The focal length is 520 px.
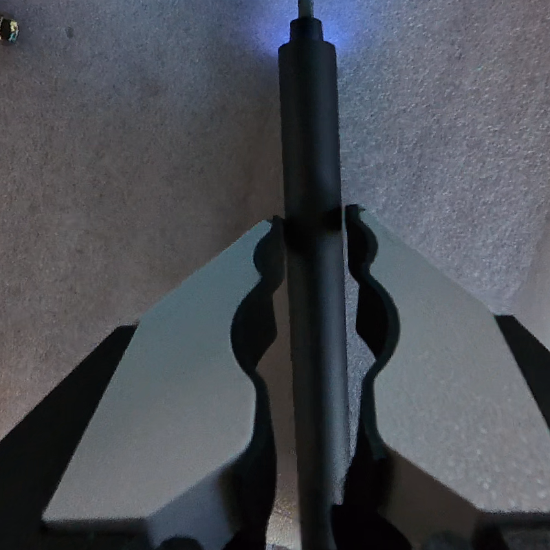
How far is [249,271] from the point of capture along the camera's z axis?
109 mm

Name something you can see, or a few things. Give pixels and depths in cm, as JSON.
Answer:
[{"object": "black electric screwdriver", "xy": [308, 154], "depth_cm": 14.1}]

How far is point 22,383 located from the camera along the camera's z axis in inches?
6.99

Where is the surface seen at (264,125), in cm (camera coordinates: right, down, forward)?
(-0.2, -4.6, 15.8)

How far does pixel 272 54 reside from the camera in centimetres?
15.5

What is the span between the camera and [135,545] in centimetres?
6.5

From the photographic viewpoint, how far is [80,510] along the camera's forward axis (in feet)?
0.22

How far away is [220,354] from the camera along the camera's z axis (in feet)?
0.29

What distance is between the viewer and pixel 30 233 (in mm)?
171

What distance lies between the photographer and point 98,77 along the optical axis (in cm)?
16.2
